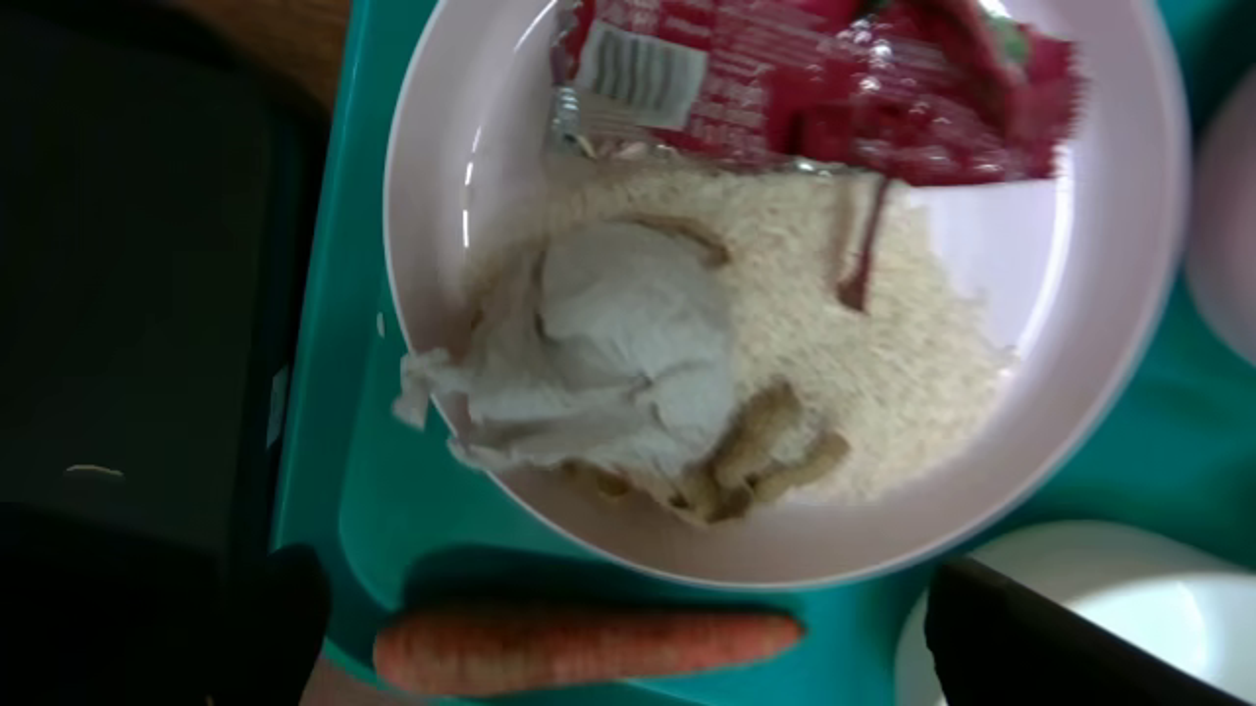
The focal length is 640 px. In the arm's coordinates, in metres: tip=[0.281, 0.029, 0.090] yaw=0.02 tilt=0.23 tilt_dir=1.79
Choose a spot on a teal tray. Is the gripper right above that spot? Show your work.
Teal tray: at (413, 526)
Going straight down, the gripper lands at: (636, 454)
Offset right in the image ~ -0.071 m
Offset up in the image ~ -0.043 m
Image right, in the arm's axes = (cos(yaw), sin(yaw)) = (cos(0.02), sin(0.02)) = (1.000, 0.020)
Image up, in the arm's axes = (-sin(yaw), cos(yaw)) = (-0.020, 1.000)
Move = offset right * image right + offset up * image up = -0.071 * (1.000, 0.020) + (-0.043) * (-0.020, 1.000) = (-0.070, -0.044) m
Target = tip + move = (0.281, 0.029) + (-0.070, -0.044) = (0.211, -0.015) m
Distance to move = sqrt((-0.070)**2 + (-0.044)**2) = 0.083 m
Lined up (within 0.02 m)? 0.083 >= 0.02, so no
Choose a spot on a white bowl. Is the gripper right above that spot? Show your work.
White bowl: at (1062, 246)
Going straight down, the gripper lands at: (636, 454)
Offset right in the image ~ 0.107 m
Offset up in the image ~ 0.046 m
Image right, in the arm's axes = (cos(yaw), sin(yaw)) = (cos(0.02), sin(0.02)) = (1.000, 0.020)
Image up, in the arm's axes = (-sin(yaw), cos(yaw)) = (-0.020, 1.000)
Move = offset right * image right + offset up * image up = 0.107 * (1.000, 0.020) + 0.046 * (-0.020, 1.000) = (0.106, 0.048) m
Target = tip + move = (0.281, 0.029) + (0.106, 0.048) = (0.387, 0.077) m
Distance to move = sqrt(0.106**2 + 0.048**2) = 0.116 m
Lined up (within 0.02 m)? 0.116 >= 0.02, so no
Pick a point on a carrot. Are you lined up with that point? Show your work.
Carrot: at (473, 648)
Going straight down, the gripper lands at: (636, 454)
Offset right in the image ~ -0.046 m
Offset up in the image ~ -0.067 m
Image right, in the arm's axes = (cos(yaw), sin(yaw)) = (cos(0.02), sin(0.02)) = (1.000, 0.020)
Image up, in the arm's axes = (-sin(yaw), cos(yaw)) = (-0.020, 1.000)
Move = offset right * image right + offset up * image up = -0.046 * (1.000, 0.020) + (-0.067) * (-0.020, 1.000) = (-0.045, -0.068) m
Target = tip + move = (0.281, 0.029) + (-0.045, -0.068) = (0.236, -0.039) m
Distance to move = sqrt((-0.045)**2 + (-0.068)**2) = 0.082 m
Lined up (within 0.02 m)? 0.082 >= 0.02, so no
